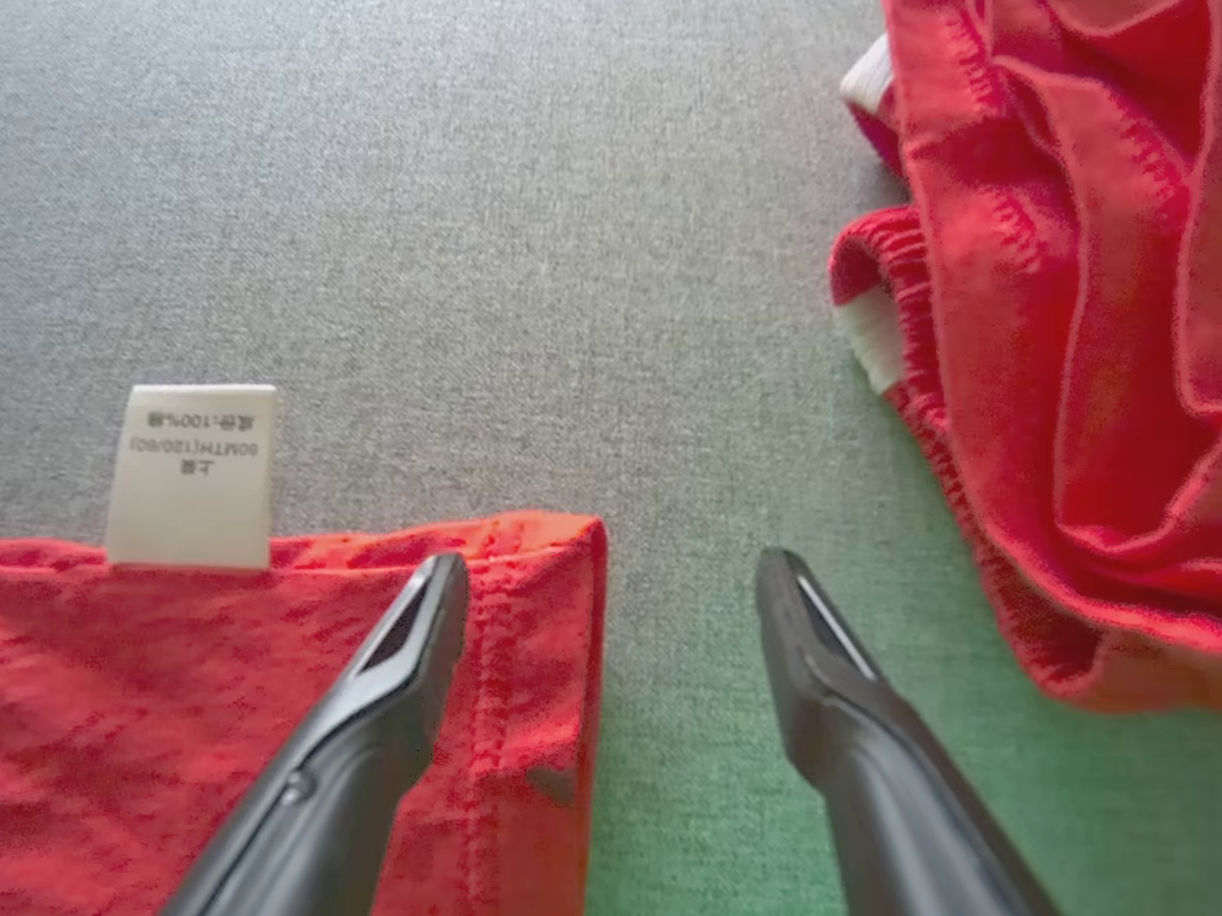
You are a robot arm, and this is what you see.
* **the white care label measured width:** 3.0 cm
